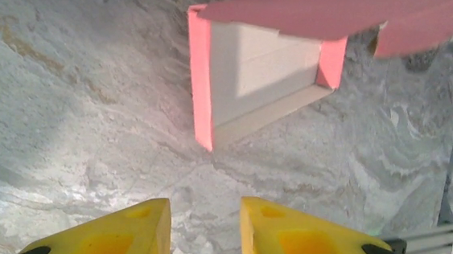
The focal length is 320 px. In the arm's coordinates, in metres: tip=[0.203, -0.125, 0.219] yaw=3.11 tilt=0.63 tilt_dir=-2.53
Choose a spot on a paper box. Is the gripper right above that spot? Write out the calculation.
Paper box: pixel (268, 49)
Where the gripper would land: (81, 119)
Offset right in the picture: about 0.192 m
Offset up in the picture: about 0.065 m
Picture right, in the arm's axes = (cos(yaw), sin(yaw)) = (cos(3.11), sin(3.11)) = (-1.000, 0.032)
Picture up, in the arm's axes = (-sin(yaw), cos(yaw)) = (-0.032, -1.000)
Move = offset right * picture right + offset up * picture up = 0.192 * (-1.000, 0.032) + 0.065 * (-0.032, -1.000) = (-0.194, -0.059) m
New position = tip + move = (0.203, -0.125) + (-0.194, -0.059) = (0.009, -0.184) m
Distance to move = sqrt((-0.194)^2 + (-0.059)^2) = 0.203 m
Lined up (within 0.02 m)? 0.203 >= 0.02, so no
